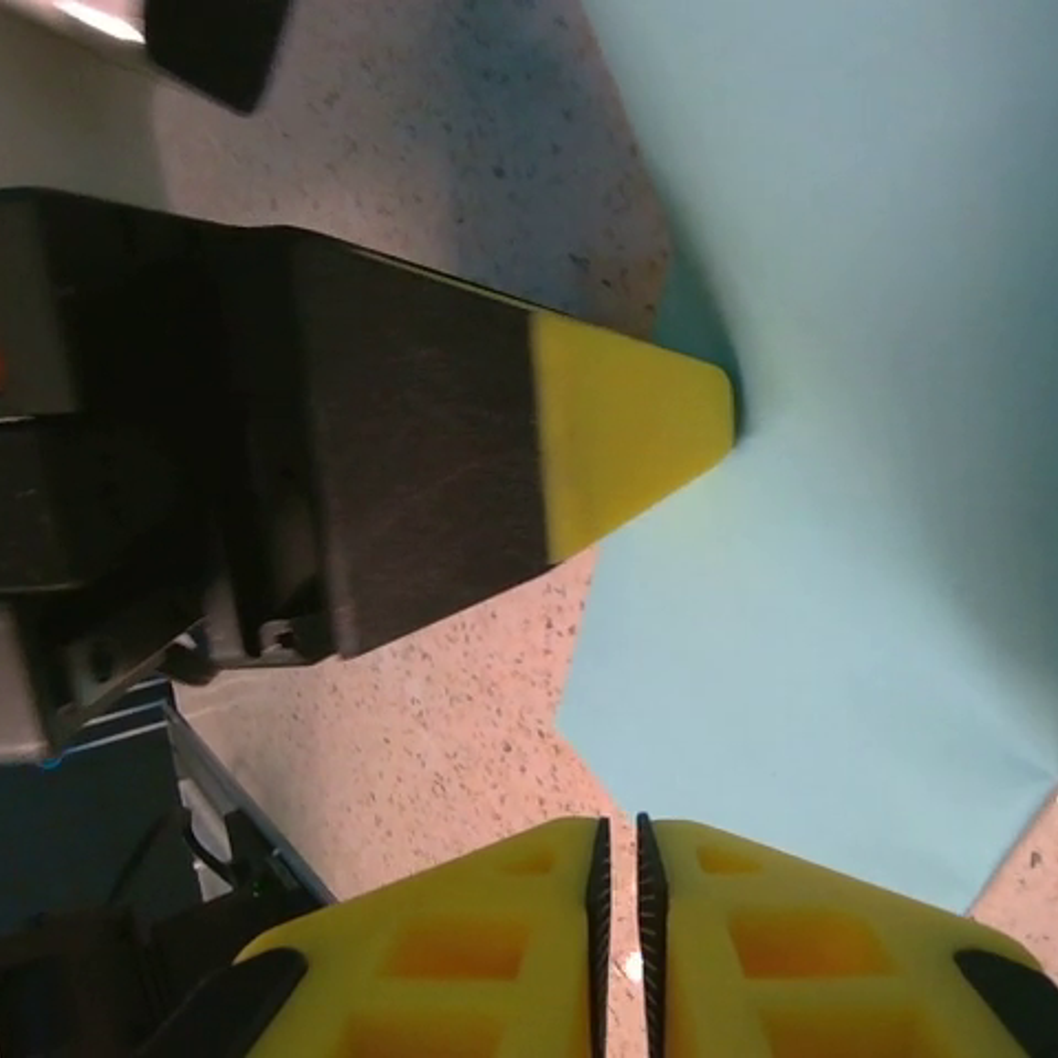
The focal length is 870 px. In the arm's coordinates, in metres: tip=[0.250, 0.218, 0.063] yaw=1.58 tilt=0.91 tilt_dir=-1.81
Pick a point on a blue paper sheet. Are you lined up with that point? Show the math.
Blue paper sheet: at (964, 214)
Spot straight below the gripper: (922, 707)
Error right in the picture ≈ 0.001 m
Error up in the picture ≈ 0.068 m
Picture right, in the arm's axes = (cos(yaw), sin(yaw)) = (cos(1.58), sin(1.58)) = (-0.009, 1.000)
Picture up, in the arm's axes = (-sin(yaw), cos(yaw)) = (-1.000, -0.009)
Move = error right × picture right + error up × picture up = 0.001 × (-0.009, 1.000) + 0.068 × (-1.000, -0.009) = (-0.068, 0.000) m
New position = tip + move = (0.250, 0.218) + (-0.068, 0.000) = (0.182, 0.218) m
Distance to move = √((-0.068)² + 0.000²) = 0.068 m
Lined up (within 0.02 m)? 0.068 ≥ 0.02, so no
